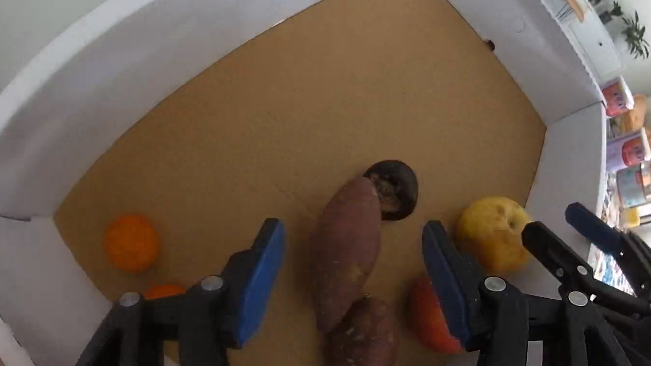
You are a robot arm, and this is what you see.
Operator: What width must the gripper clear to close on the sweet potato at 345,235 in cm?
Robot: 3.4 centimeters wide.
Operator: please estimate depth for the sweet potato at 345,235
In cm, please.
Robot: About 14.2 centimeters from the camera.
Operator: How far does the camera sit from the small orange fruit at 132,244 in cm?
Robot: About 11.3 centimeters from the camera.
